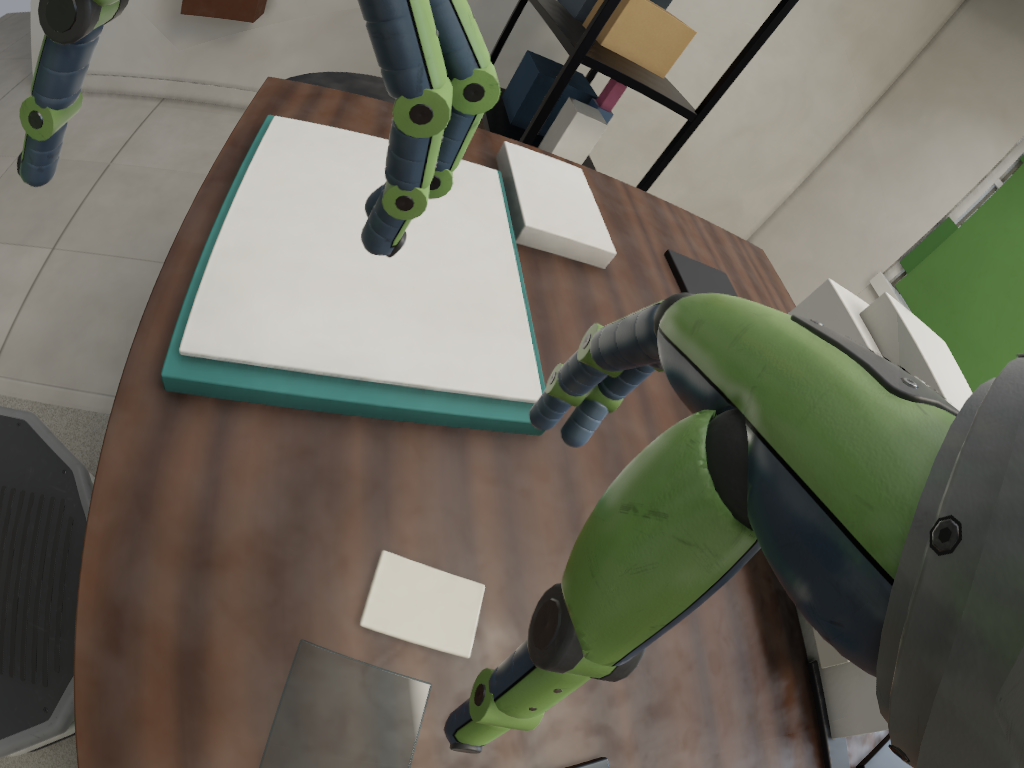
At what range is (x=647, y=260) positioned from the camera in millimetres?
629

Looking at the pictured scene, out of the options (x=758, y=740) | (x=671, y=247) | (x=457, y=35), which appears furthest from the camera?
(x=671, y=247)

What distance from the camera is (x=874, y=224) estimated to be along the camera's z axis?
6.391 feet

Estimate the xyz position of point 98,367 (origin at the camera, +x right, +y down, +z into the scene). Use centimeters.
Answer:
(-101.6, -4.1, 91.3)

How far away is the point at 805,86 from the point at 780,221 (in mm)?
868

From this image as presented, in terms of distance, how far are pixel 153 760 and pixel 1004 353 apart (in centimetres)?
253.2

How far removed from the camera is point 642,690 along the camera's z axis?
0.299 metres

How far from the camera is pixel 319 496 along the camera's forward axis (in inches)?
11.15

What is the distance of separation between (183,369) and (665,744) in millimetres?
418

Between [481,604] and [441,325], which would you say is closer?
[481,604]

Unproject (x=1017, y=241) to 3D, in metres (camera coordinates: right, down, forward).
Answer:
(2.149, -0.606, 1.237)

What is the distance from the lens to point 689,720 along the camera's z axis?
0.298 m

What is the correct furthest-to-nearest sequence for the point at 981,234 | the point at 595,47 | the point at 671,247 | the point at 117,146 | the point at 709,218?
1. the point at 709,218
2. the point at 981,234
3. the point at 117,146
4. the point at 595,47
5. the point at 671,247

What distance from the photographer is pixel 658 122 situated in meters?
2.033

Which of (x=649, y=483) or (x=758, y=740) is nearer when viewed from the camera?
(x=649, y=483)

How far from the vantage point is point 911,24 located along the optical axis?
1424 millimetres

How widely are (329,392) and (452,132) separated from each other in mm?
207

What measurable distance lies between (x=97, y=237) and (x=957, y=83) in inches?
142.95

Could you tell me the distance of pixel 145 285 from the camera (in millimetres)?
1082

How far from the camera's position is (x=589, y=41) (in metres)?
0.864

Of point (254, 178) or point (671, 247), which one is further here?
point (671, 247)

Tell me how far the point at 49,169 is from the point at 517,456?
1.097ft

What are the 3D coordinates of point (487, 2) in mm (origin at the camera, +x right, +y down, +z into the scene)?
(-93, -1453, 1486)
